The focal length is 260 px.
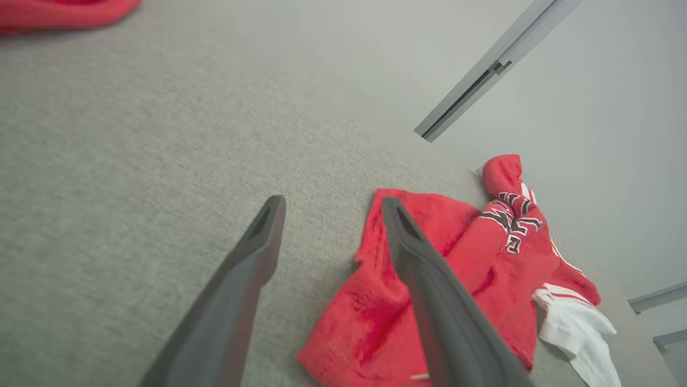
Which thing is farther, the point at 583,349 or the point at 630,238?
the point at 630,238

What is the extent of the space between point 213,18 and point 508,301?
404 millimetres

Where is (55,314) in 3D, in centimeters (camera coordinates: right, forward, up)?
(-11.0, 9.3, -4.9)

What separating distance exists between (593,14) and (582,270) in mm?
485

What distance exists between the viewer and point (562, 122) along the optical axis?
61.3 centimetres

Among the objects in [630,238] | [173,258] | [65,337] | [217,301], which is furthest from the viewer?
[630,238]

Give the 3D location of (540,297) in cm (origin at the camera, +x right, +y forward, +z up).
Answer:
(18.2, 23.5, -10.3)

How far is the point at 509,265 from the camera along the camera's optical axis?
22.8 cm

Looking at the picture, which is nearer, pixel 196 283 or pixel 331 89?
pixel 196 283

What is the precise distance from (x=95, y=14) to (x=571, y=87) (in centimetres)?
79.7

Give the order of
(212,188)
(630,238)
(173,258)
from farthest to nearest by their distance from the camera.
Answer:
(630,238)
(212,188)
(173,258)

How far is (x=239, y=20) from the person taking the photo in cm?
35.0

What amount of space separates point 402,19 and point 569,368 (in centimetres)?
61.7

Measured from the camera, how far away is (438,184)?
30.1 centimetres

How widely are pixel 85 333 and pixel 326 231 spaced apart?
122mm

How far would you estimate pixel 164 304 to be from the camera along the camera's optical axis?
0.367ft

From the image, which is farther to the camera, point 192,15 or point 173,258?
point 192,15

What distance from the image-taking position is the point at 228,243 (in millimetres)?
139

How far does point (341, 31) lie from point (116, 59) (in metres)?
0.510

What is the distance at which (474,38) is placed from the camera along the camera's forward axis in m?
0.547

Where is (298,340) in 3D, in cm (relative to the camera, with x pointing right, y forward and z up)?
(-2.2, 13.0, -7.7)

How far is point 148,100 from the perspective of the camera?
168mm

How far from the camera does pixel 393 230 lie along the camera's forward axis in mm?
91
